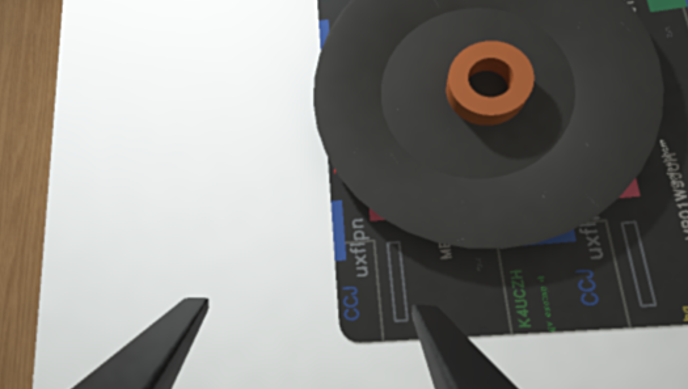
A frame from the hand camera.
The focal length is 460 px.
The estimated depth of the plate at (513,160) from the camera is 35 cm.
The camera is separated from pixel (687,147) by 34 cm.
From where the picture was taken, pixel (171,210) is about 37 cm away.
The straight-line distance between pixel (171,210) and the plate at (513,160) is 27 cm.
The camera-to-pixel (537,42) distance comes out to 37 cm.
